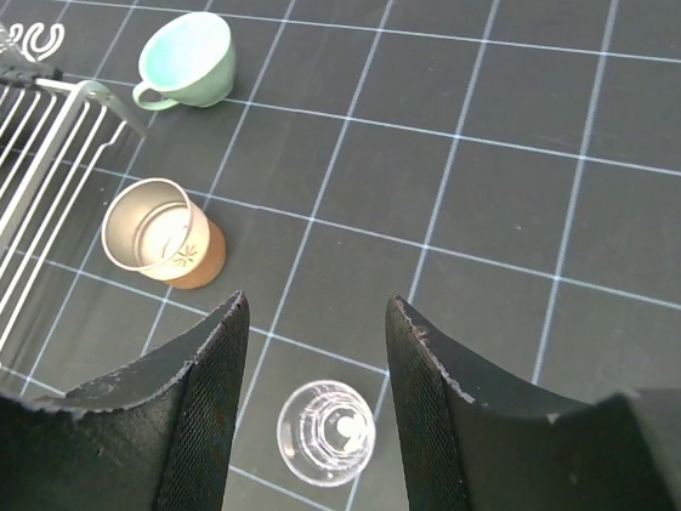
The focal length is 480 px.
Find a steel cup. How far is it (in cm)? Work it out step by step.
Pixel: (159, 234)
Edge pixels: (107, 210), (225, 252)
Apparent size = √((225 − 107)² + (252 − 210)²) = 125 px
Real size ≈ 10.2 cm
Depth = focal length × real size / apparent size = 480 × 10.2 / 125 = 39.2 cm
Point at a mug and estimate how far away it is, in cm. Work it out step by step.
Pixel: (189, 57)
Edge pixels: (138, 61), (234, 61)
Apparent size = 234 − 138 = 96 px
Real size ≈ 9.5 cm
Depth = focal length × real size / apparent size = 480 × 9.5 / 96 = 47.5 cm
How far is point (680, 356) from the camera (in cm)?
33.2
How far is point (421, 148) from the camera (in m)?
0.43
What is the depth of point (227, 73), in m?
0.46
